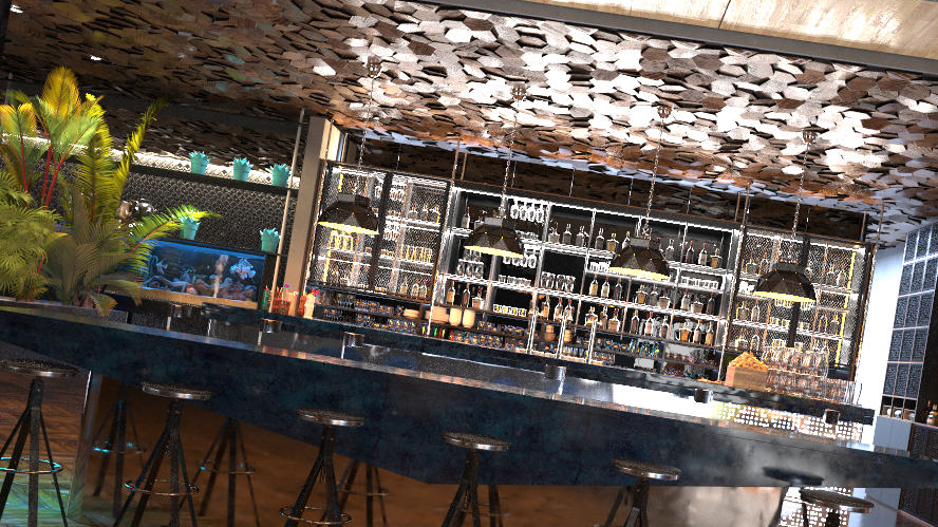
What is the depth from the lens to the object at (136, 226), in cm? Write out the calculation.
Opposite edges: (122, 229), (155, 223)
Physical size parallel to the image plane ≈ 41.9 cm
Apparent size = √((155 − 122)² + (229 − 223)²) = 34 px
Focal length ≈ 940 px
Distance = focal length × physical size ÷ apparent size = 940 × 41.9 ÷ 34 = 1158.4 cm
